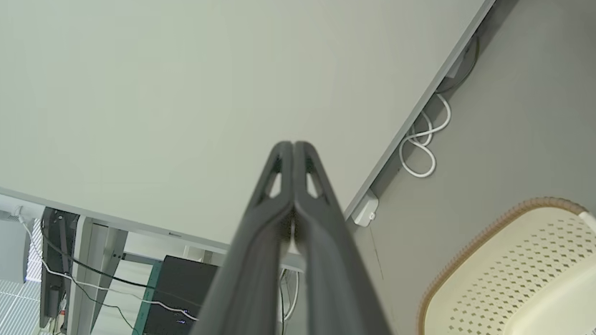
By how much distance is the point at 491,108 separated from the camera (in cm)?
69.1

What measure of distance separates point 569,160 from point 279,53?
534 millimetres

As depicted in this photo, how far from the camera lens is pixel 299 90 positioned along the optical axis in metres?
0.753

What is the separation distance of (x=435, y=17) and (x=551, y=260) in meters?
0.479

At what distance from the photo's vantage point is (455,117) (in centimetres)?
78.2

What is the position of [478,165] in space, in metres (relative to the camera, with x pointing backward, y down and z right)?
(-0.691, -0.004, 0.357)

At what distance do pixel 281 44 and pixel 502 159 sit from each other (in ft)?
1.566

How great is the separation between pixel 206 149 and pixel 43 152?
380mm

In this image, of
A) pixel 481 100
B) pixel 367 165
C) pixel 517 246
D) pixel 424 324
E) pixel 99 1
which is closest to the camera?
pixel 517 246

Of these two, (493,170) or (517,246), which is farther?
(493,170)

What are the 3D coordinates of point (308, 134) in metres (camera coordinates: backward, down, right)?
(-0.817, -0.079, 0.023)

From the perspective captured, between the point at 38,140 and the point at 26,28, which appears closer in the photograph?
the point at 26,28

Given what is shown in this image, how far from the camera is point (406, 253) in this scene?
2.721ft

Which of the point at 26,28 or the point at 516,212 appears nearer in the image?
the point at 516,212

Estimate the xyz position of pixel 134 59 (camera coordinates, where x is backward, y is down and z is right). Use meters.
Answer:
(-0.684, -0.218, -0.333)

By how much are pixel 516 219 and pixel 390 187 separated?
21.27 inches

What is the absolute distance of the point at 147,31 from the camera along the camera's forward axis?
0.652m

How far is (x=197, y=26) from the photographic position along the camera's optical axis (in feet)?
2.145

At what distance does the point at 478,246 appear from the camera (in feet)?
1.500

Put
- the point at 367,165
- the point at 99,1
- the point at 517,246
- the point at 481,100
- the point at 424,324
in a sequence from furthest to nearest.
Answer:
the point at 367,165, the point at 481,100, the point at 99,1, the point at 424,324, the point at 517,246

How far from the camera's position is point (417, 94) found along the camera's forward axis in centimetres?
78.3

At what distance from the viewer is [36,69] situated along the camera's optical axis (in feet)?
2.233

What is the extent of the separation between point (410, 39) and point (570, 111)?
313mm
